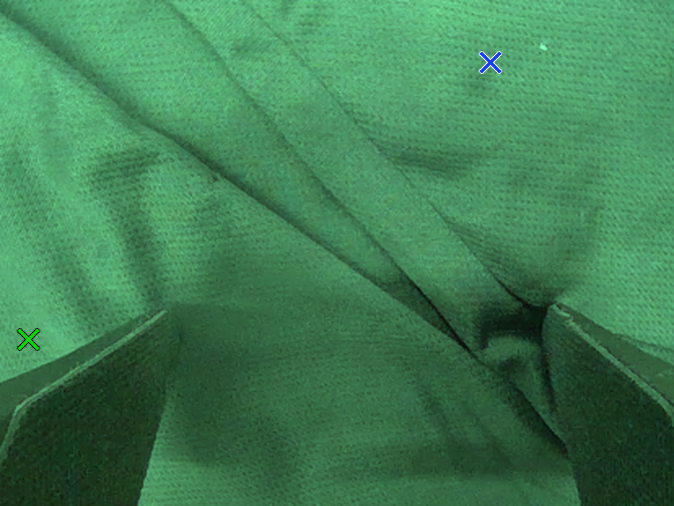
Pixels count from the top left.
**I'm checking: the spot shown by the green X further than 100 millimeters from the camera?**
yes

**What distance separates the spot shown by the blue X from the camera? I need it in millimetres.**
138 millimeters

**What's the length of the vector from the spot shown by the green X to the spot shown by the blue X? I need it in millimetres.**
127 millimeters

